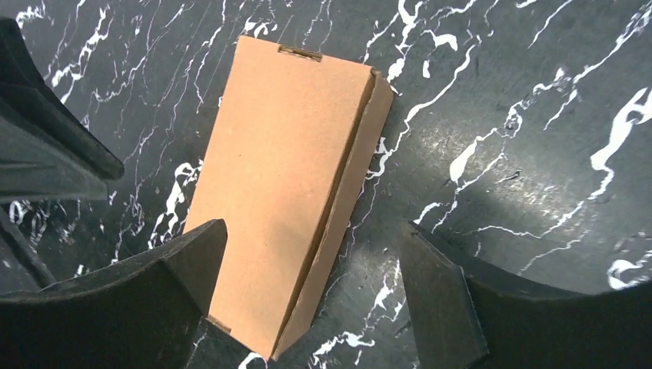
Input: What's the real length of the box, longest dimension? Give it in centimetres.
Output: roughly 17.8 centimeters
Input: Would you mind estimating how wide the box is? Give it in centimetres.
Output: roughly 10.2 centimeters
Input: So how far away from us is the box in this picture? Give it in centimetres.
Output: roughly 18.9 centimeters
